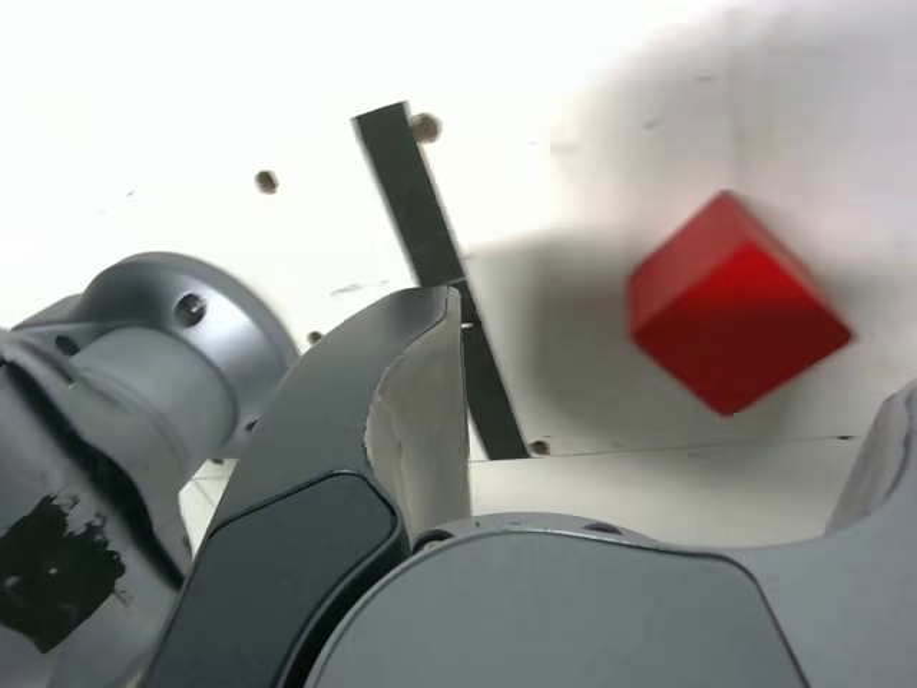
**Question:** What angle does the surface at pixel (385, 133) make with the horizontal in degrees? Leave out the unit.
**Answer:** 0

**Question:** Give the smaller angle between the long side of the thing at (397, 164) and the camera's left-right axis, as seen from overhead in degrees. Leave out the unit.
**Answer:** 71

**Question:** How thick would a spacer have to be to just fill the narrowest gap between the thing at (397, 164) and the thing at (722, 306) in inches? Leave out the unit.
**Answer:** 2.2

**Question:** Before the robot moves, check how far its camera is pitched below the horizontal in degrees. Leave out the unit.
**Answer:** 55

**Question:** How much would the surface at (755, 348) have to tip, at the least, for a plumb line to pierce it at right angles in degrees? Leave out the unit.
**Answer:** 1

